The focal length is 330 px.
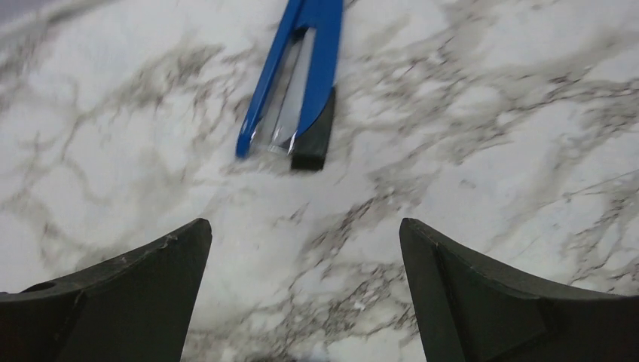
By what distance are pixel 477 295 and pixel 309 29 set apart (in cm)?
21.7

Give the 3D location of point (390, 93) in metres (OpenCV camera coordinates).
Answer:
(0.054, -0.073, 0.259)

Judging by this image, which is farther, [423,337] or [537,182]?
[537,182]

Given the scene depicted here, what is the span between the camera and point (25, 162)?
0.869ft

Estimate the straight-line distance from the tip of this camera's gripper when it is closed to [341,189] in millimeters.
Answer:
113

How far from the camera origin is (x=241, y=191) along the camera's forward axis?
0.855 feet

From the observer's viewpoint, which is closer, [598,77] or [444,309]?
[444,309]

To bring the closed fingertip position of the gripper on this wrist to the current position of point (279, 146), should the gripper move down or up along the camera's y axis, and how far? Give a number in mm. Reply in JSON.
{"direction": "up", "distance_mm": 47}

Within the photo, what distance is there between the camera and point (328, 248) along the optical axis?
259 millimetres

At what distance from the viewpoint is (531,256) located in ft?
0.837

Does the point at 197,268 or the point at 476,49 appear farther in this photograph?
the point at 476,49

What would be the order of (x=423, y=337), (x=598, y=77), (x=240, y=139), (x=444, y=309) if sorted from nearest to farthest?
(x=444, y=309)
(x=423, y=337)
(x=240, y=139)
(x=598, y=77)

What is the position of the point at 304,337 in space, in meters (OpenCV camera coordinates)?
(-0.014, 0.121, 0.258)

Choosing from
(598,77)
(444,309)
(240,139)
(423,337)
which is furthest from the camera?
(598,77)

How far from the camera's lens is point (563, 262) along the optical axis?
25.4 centimetres

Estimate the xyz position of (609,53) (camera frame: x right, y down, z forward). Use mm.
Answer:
(227, -103, 256)

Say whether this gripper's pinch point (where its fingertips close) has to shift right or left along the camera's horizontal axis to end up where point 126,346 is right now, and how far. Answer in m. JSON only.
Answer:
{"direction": "left", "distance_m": 0.044}

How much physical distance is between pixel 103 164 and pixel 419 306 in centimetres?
26.4

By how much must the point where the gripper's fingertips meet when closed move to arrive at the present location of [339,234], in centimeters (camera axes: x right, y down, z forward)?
(2.1, 2.1, 10.9)

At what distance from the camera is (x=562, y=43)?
10.10 inches

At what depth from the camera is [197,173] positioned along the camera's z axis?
0.858ft

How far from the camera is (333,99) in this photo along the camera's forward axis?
0.237 meters

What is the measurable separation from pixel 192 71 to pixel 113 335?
0.760 feet

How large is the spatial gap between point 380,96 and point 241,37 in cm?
12.2

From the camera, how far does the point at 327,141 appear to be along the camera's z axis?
0.236 meters

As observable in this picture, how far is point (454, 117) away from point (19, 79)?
0.355 metres

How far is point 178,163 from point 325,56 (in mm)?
142
